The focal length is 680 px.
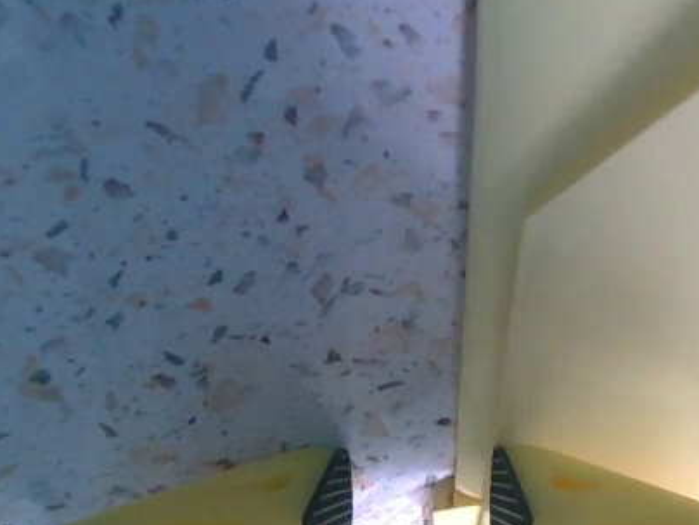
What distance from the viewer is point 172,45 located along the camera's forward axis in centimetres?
6.6

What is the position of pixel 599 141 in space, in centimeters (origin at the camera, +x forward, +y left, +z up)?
(7.7, -3.0, 1.4)

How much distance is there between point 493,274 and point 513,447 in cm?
2.2

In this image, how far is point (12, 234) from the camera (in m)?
0.071

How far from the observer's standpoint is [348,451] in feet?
0.304

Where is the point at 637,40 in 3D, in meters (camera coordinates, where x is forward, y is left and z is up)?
(0.072, -0.032, 0.025)

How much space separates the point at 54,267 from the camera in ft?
0.240

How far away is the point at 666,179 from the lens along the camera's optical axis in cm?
7.9

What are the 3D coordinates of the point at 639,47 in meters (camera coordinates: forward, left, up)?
(0.072, -0.033, 0.024)

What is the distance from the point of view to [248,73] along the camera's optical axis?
6.9 centimetres

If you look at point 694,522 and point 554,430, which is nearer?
point 694,522

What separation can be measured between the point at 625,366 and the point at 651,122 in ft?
0.114

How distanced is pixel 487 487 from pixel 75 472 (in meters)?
0.057

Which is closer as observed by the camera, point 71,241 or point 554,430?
point 71,241

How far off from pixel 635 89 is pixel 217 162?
1.88 inches

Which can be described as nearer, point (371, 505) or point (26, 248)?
point (26, 248)

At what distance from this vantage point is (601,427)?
0.098 meters

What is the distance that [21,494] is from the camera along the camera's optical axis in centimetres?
8.4

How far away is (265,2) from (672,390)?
7.6cm

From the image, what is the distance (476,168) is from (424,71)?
0.014 m

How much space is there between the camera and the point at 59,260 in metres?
0.073
